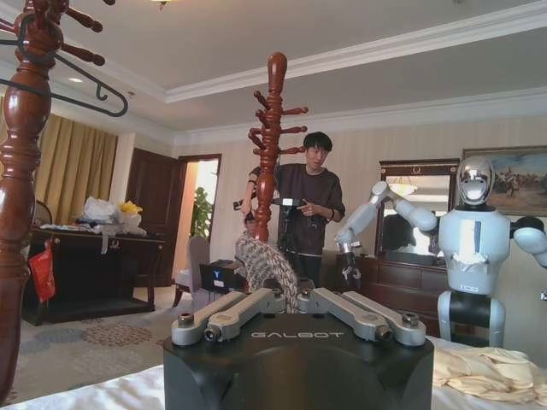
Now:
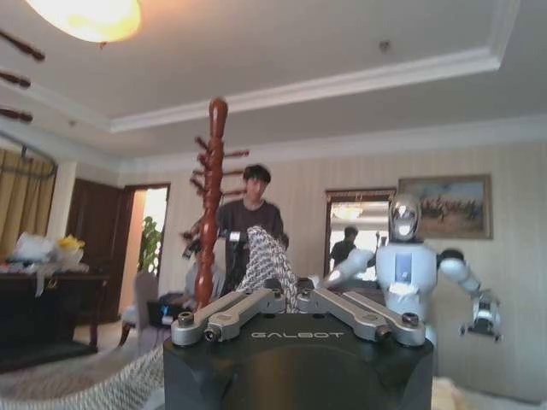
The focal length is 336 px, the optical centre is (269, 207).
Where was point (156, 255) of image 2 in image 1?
[207, 225]
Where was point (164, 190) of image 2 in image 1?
[215, 161]
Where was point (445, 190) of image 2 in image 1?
[517, 163]
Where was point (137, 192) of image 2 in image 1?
[189, 164]
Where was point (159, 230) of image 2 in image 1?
[210, 200]
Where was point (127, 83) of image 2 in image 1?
[183, 50]
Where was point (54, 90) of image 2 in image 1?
[115, 61]
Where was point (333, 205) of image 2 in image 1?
[388, 178]
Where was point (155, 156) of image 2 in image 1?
[208, 128]
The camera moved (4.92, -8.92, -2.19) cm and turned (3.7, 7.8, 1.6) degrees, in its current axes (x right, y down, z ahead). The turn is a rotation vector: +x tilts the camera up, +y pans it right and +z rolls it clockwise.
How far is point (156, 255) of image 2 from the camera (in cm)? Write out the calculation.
Match in image 1: (207, 225)
Lens distortion: small
Corrected for the turn = (207, 225) rotated by (-3.7, -7.8, -1.6) degrees = (159, 250)
Shift in y = 250 - 255 = -5 px, too small to triangulate
Estimated depth ≈ 483.1 cm
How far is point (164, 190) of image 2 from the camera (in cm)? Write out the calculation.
Match in image 1: (215, 161)
Lens distortion: small
Corrected for the turn = (215, 161) rotated by (-3.7, -7.8, -1.6) degrees = (166, 184)
Shift in y = 184 - 190 = -6 px, too small to triangulate
Estimated depth ≈ 494.0 cm
